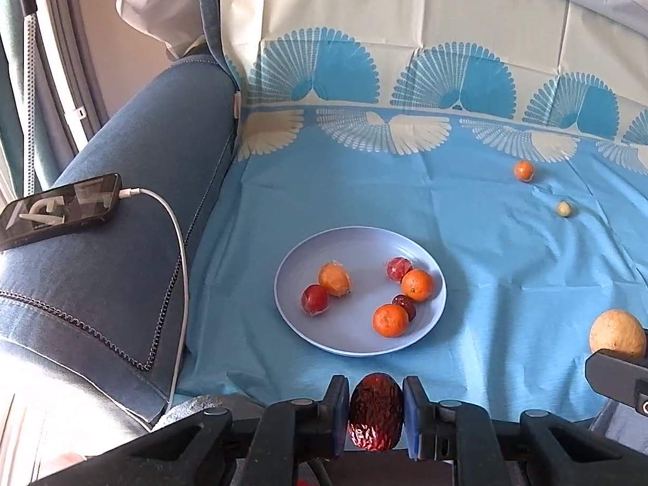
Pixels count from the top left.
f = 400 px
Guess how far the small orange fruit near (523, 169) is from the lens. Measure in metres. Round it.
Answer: about 0.64 m
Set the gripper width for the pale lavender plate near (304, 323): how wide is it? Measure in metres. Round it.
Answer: about 0.20 m
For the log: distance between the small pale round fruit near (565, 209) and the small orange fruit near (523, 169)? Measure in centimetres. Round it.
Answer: about 10 cm
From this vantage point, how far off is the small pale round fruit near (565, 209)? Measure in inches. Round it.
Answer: about 23 in
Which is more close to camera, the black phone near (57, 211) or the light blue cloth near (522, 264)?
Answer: the black phone
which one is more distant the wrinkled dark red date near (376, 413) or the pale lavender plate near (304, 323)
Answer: the pale lavender plate
